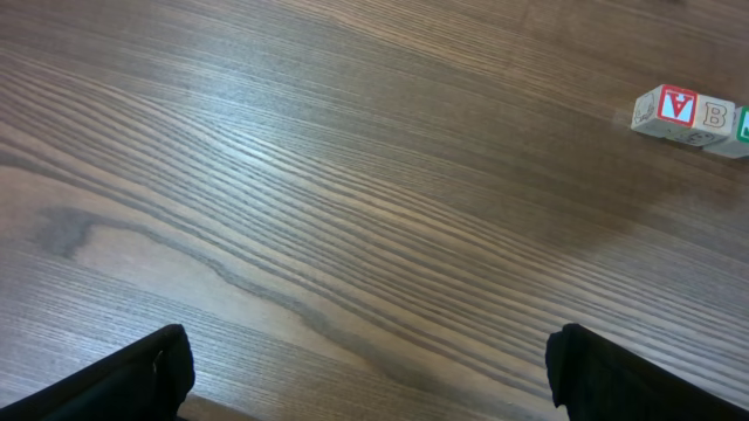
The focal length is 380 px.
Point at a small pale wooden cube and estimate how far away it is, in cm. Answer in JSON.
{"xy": [667, 105], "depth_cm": 30.2}
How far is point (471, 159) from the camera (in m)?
0.33
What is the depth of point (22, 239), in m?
0.32
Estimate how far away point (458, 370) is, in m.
0.31
